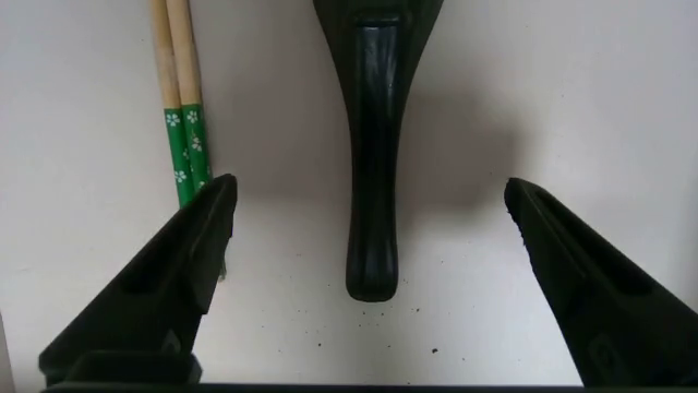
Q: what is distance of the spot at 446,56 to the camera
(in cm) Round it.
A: about 15 cm
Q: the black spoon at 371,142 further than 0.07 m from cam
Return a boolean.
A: true
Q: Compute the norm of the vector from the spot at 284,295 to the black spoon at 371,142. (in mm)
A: about 87 mm
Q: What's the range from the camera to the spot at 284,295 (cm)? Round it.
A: about 17 cm
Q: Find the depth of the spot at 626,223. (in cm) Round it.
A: about 16 cm
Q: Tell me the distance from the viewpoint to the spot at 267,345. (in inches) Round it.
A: about 7 in
